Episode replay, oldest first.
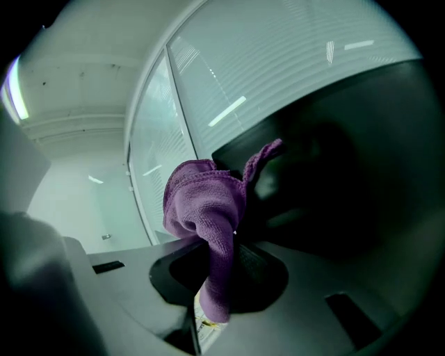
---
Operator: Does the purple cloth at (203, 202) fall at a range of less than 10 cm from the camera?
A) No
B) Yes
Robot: B
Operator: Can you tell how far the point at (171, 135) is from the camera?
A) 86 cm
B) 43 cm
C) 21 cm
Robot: B
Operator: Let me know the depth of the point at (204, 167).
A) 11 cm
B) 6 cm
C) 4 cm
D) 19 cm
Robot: A
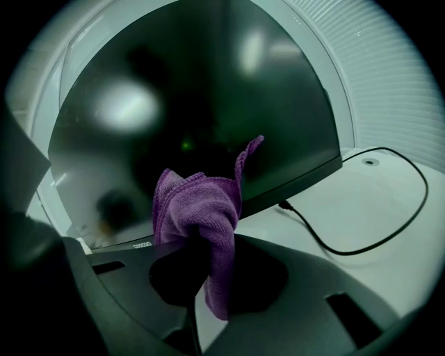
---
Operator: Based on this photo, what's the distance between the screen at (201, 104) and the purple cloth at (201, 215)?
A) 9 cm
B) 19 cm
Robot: A
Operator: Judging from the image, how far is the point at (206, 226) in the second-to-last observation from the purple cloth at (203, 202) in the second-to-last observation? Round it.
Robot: 2 cm
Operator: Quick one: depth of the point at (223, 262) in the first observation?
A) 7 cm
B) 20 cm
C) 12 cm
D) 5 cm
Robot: A
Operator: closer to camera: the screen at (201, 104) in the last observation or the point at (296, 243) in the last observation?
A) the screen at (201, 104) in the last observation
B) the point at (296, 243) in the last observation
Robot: A
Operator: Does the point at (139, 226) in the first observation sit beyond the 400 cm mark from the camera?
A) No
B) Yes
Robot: A
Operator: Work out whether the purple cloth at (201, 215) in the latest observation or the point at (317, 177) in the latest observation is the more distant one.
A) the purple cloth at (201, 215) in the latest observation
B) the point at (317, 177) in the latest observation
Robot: B
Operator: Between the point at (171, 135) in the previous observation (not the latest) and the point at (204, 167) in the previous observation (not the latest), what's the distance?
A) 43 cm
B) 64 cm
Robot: A
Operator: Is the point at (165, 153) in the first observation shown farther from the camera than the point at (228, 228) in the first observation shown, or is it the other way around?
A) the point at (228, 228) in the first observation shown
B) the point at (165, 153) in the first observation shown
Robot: B
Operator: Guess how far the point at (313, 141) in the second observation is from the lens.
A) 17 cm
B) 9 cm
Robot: B
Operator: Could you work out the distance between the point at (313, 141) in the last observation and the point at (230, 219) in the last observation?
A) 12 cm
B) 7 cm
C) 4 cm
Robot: A
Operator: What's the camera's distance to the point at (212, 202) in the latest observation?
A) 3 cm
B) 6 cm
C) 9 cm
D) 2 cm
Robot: C
